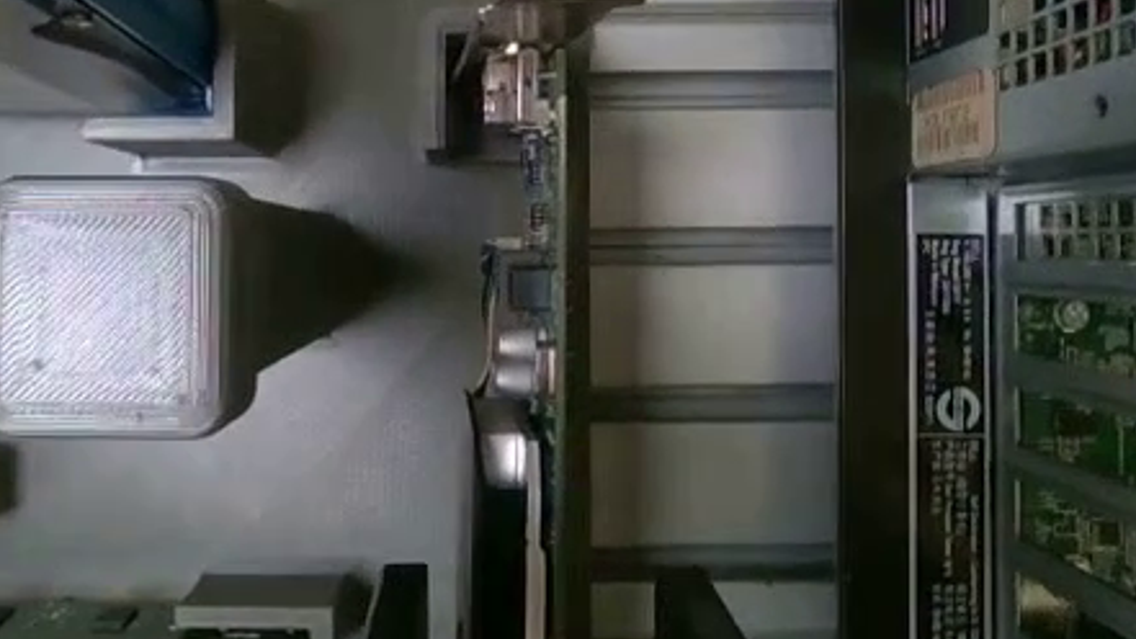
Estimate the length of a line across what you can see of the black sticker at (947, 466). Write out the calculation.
Physical size: about 1.5 cm
Edges: (918, 466), (987, 466)
Size in pixels = 987 - 918 = 69 px
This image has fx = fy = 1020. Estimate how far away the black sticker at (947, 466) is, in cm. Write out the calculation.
Depth = focal length * physical size / size in pixels = 1020 * 1.5 / 69 = 22.2 cm
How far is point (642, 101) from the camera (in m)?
0.254
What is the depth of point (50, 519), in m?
0.247
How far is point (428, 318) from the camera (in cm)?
24.9
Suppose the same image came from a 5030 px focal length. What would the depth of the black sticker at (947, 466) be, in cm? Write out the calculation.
Depth = focal length * physical size / size in pixels = 5030 * 1.5 / 69 = 109.3 cm
